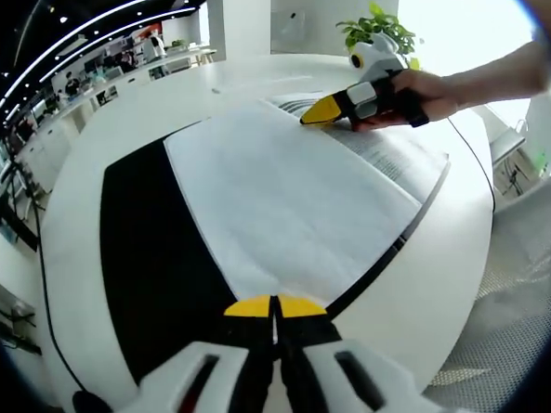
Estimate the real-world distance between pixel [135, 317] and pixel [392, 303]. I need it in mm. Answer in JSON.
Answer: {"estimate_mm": 194}
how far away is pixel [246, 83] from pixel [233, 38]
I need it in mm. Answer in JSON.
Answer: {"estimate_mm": 2451}
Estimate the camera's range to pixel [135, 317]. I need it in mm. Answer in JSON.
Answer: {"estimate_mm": 102}
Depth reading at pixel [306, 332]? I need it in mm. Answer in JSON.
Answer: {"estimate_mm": 67}
